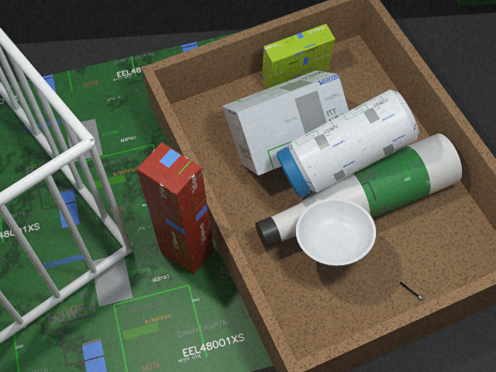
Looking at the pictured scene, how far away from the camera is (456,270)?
82.1cm

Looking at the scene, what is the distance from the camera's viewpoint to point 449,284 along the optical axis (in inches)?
32.03

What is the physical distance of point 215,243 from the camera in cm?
84.9

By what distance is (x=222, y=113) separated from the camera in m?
0.934

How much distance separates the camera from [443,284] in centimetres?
81.4

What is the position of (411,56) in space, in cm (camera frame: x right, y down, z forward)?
(19.0, -15.0, 88.0)

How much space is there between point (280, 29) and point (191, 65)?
0.117 metres

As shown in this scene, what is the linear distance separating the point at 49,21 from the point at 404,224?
65.57 inches

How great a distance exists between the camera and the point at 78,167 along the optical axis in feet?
2.966

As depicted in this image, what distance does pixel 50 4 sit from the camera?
2269mm

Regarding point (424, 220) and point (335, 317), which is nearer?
point (335, 317)

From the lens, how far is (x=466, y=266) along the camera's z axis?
823 mm

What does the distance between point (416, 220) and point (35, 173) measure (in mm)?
430

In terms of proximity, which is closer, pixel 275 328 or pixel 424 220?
pixel 275 328

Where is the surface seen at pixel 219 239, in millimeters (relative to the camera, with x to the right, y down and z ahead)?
(-30, 57, 802)

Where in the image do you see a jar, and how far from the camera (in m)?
[349,143], 0.773 m

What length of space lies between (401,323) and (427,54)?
0.405m
